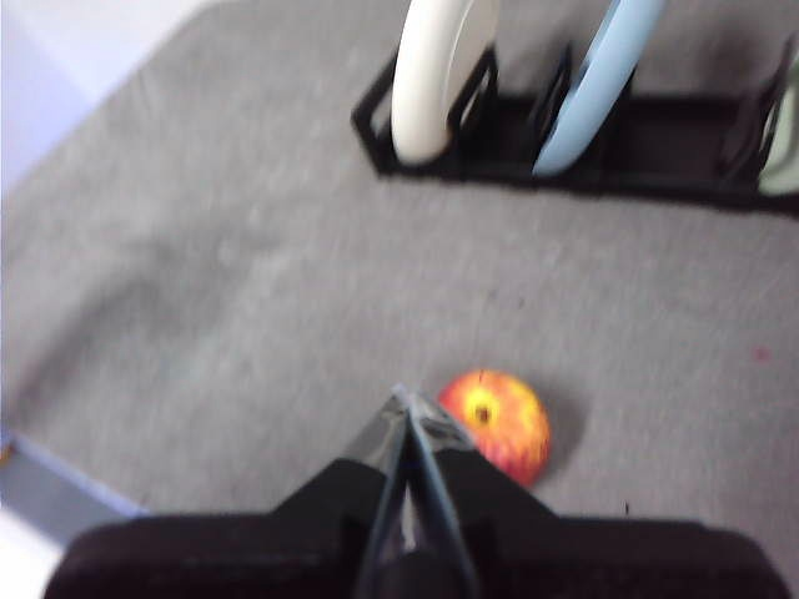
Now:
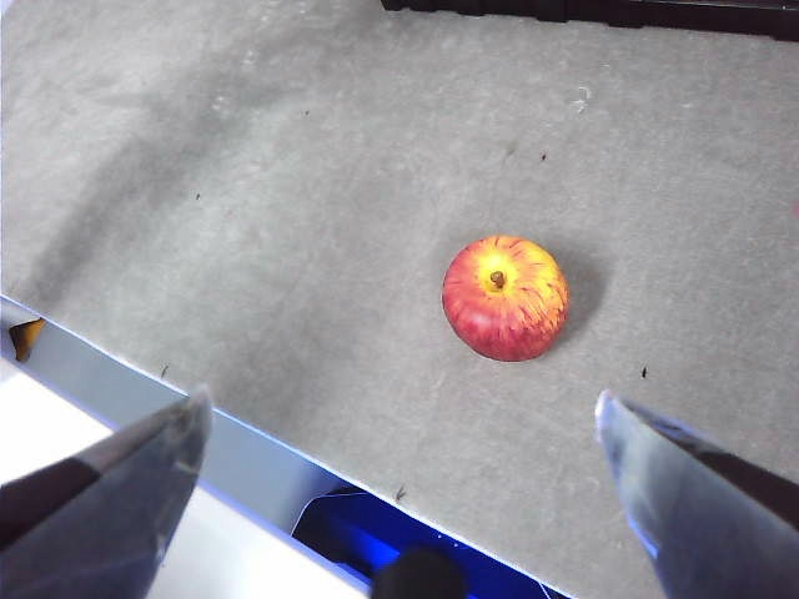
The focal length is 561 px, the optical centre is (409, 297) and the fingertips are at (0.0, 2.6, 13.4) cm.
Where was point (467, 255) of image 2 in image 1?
[453, 389]
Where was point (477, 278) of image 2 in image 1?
[463, 412]
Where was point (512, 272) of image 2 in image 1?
[496, 407]
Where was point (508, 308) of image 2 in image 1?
[493, 441]
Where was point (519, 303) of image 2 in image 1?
[504, 437]
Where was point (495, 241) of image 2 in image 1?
[479, 377]
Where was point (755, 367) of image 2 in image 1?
[732, 504]
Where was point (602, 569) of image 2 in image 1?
out of view
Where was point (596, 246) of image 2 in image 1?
[573, 384]
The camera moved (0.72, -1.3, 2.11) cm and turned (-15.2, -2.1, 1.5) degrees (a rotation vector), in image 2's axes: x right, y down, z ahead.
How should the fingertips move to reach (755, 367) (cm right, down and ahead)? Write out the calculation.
In image 1: (732, 504)
Lens distortion: small
Without the rotation = (732, 504) rotated by (15.2, 2.1, -1.5) degrees = (744, 341)
Shift in y = 341 - 367 = -26 px
Pixels from centre = 341 - 297 = 44 px
Depth = (focal length * move down - pixels from centre * move ahead) / shift = (561 * (-1.3) - 44 * 2.11) / (-26) = (-729.3 - 92.84) / (-26) = -822.14 / (-26) = 31.6 cm
Right of the camera ≈ 19.3 cm
Down from the camera ≈ 3.9 cm
From the fingertips = (right, down, depth) - fingertips = (19.3, 3.9, 31.6) - (0.0, 2.6, 13.4) = (19.3, 1.3, 18.2) cm
Would the fingertips close on that exact spot? no
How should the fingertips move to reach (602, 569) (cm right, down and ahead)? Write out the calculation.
In image 1: out of view, so can't triangulate
Depth ≈ 30.0 cm
Right of the camera = (x - centre x) * depth / focal length = (602 - 409) * 30.0 / 561 = 10.3 cm
Down from the camera = (y - centre y) * depth / focal length = (569 - 297) * 30.0 / 561 = 14.5 cm
From the fingertips = (right, down, depth) - fingertips = (10.3, 14.5, 30.0) - (0.0, 2.6, 13.4) = (10.3, 11.9, 16.6) cm
Would the fingertips close on that exact spot? no
